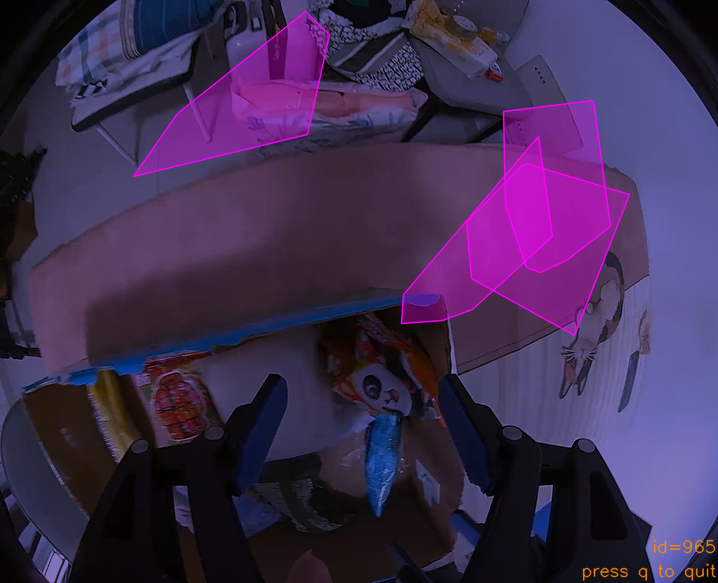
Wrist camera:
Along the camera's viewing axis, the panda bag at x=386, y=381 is 14.8 cm out.
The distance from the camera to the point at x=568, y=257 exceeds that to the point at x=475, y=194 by 5.1 cm.
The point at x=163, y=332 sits 20.3 cm from the camera.
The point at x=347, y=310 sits 13.1 cm from the camera.
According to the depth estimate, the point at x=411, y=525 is 22.0 cm from the camera.
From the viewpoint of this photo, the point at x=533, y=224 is 28.9 cm away.
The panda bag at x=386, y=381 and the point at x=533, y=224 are 28.8 cm apart.
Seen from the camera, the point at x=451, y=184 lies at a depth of 25.5 cm.
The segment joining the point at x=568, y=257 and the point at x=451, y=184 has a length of 22.4 cm.
